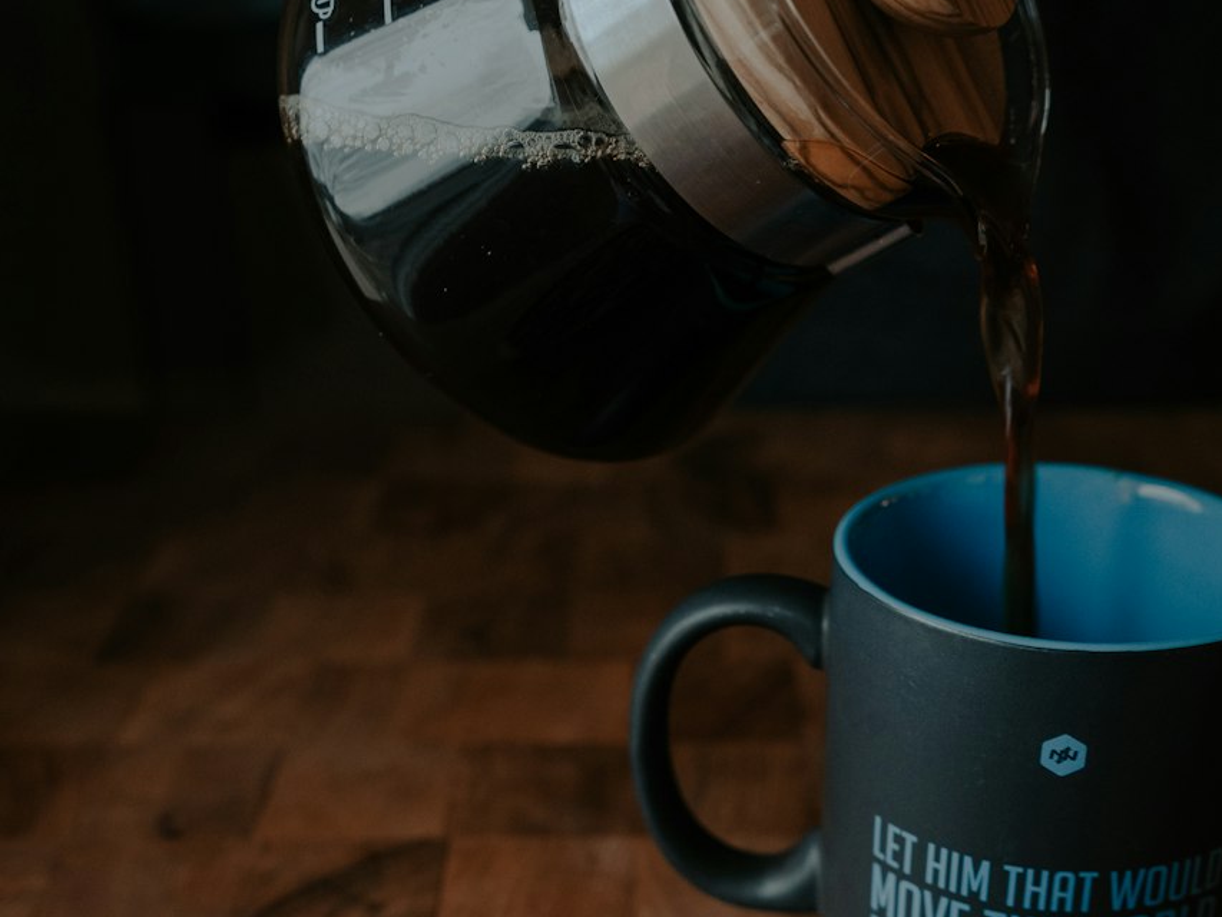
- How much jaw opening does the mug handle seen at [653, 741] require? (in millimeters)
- 38 millimeters
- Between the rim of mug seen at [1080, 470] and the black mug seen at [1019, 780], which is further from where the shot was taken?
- the rim of mug
